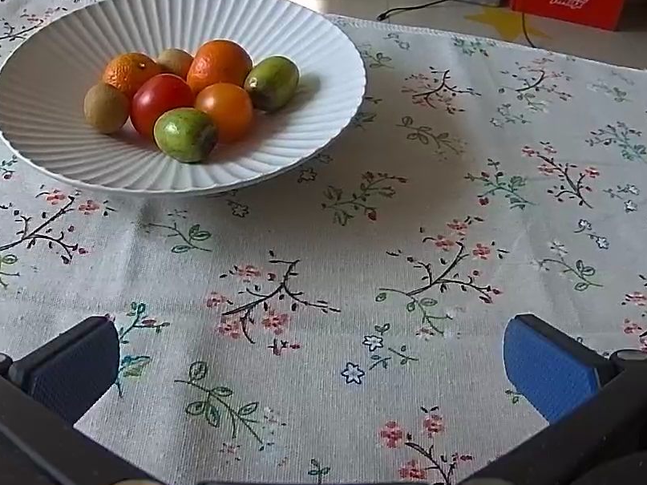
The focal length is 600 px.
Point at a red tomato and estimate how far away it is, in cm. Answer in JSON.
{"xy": [162, 94], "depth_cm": 30.4}
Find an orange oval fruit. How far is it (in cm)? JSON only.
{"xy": [220, 62], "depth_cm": 32.4}
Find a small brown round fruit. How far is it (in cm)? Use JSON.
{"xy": [104, 102], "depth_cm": 30.3}
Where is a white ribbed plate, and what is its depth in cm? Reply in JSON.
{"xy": [46, 76], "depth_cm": 32.5}
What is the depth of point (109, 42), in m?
0.36
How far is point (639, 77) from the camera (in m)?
0.46
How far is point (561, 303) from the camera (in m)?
0.27
